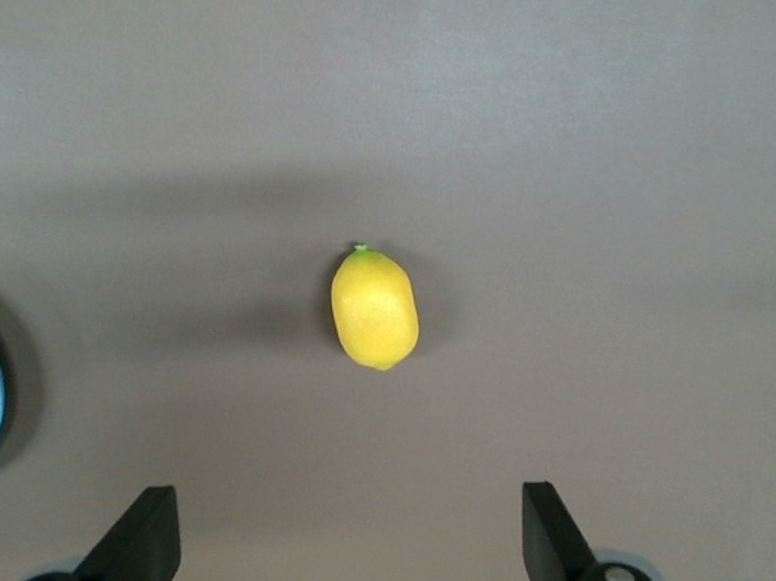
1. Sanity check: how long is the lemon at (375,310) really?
Best guess, 9.1 centimetres.
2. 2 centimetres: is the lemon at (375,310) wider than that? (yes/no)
Yes
